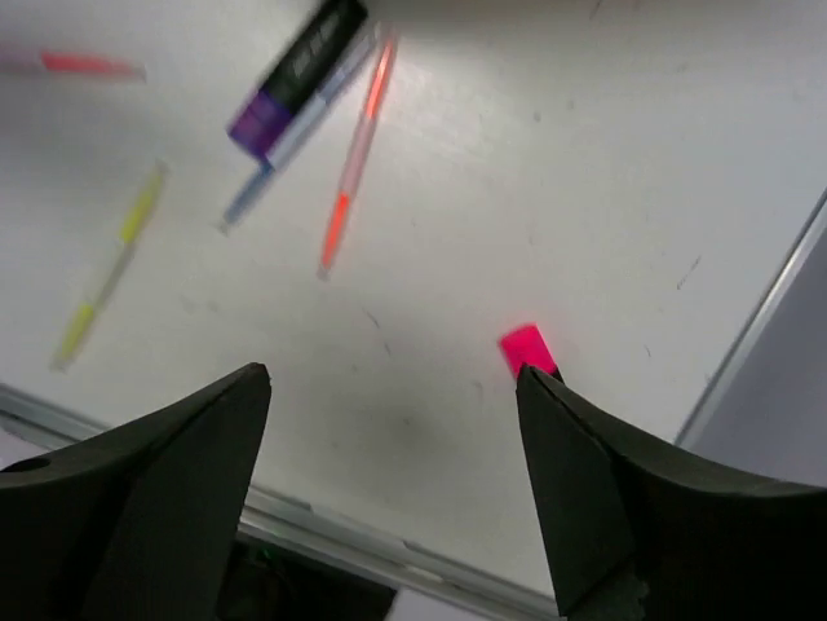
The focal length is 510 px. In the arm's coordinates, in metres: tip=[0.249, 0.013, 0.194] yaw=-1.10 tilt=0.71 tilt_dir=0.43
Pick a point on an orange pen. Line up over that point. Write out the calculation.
Orange pen: pixel (363, 136)
Where the gripper would land: (394, 294)
Gap right in the image ~ -0.019 m
Gap up in the image ~ 0.097 m
Image right, in the arm's axes = (cos(yaw), sin(yaw)) = (cos(-1.10), sin(-1.10)) = (0.454, -0.891)
Image up, in the arm's axes = (-sin(yaw), cos(yaw)) = (0.891, 0.454)
Move = gap right * image right + gap up * image up = -0.019 * (0.454, -0.891) + 0.097 * (0.891, 0.454) = (0.078, 0.061) m
New position = tip + move = (0.249, 0.013) + (0.078, 0.061) = (0.327, 0.074) m
Distance to move = sqrt(0.078**2 + 0.061**2) = 0.099 m
Lined up before moving (within 0.02 m)? 0.099 >= 0.02, so no
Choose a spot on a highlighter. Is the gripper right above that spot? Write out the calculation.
Highlighter: pixel (312, 57)
Where the gripper would land: (394, 294)
Gap right in the image ~ -0.047 m
Gap up in the image ~ 0.137 m
Image right, in the arm's axes = (cos(yaw), sin(yaw)) = (cos(-1.10), sin(-1.10)) = (0.454, -0.891)
Image up, in the arm's axes = (-sin(yaw), cos(yaw)) = (0.891, 0.454)
Move = gap right * image right + gap up * image up = -0.047 * (0.454, -0.891) + 0.137 * (0.891, 0.454) = (0.101, 0.104) m
New position = tip + move = (0.249, 0.013) + (0.101, 0.104) = (0.350, 0.117) m
Distance to move = sqrt(0.101**2 + 0.104**2) = 0.145 m
Lined up (within 0.02 m)? 0.145 >= 0.02, so no
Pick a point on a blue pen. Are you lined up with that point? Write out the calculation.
Blue pen: pixel (300, 130)
Where the gripper would land: (394, 294)
Gap right in the image ~ -0.057 m
Gap up in the image ~ 0.101 m
Image right, in the arm's axes = (cos(yaw), sin(yaw)) = (cos(-1.10), sin(-1.10)) = (0.454, -0.891)
Image up, in the arm's axes = (-sin(yaw), cos(yaw)) = (0.891, 0.454)
Move = gap right * image right + gap up * image up = -0.057 * (0.454, -0.891) + 0.101 * (0.891, 0.454) = (0.064, 0.097) m
New position = tip + move = (0.249, 0.013) + (0.064, 0.097) = (0.313, 0.110) m
Distance to move = sqrt(0.064**2 + 0.097**2) = 0.116 m
Lined up (within 0.02 m)? 0.116 >= 0.02, so no
